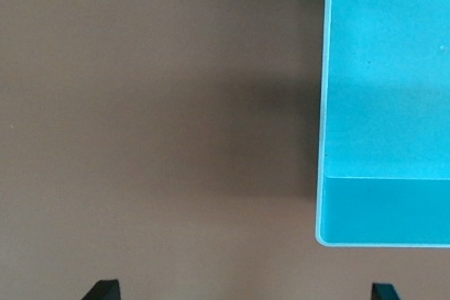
Along the approach direction, how far is the box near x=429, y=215 past the fingertips, in cm?
25.5 cm
what sideways move puts the gripper in line with the box, in cm?
right: 16.5 cm
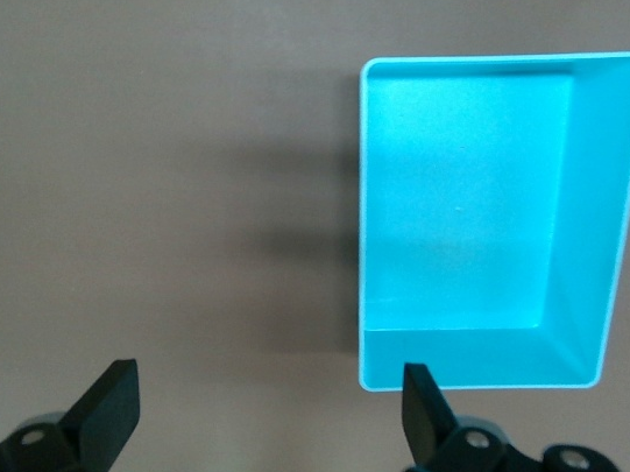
Along the approach direction, how far is the box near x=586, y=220 past the fingertips, in cm?
29.9 cm
what sideways move puts the gripper in line with the box, in cm?
right: 30.5 cm
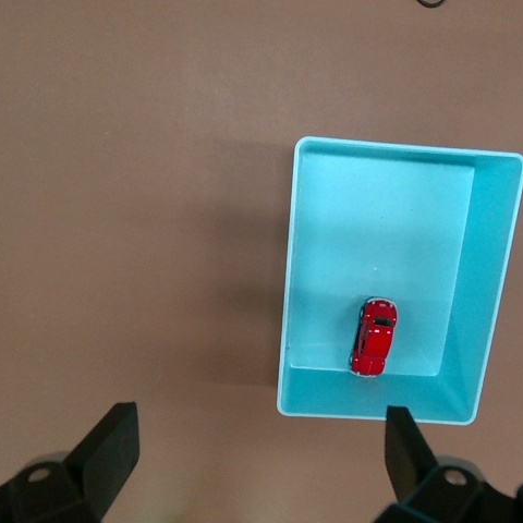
Along the approach direction, how far is the box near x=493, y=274 past the fingertips, in cm?
32.2 cm
what sideways move puts the gripper in line with the box, in cm?
right: 24.4 cm
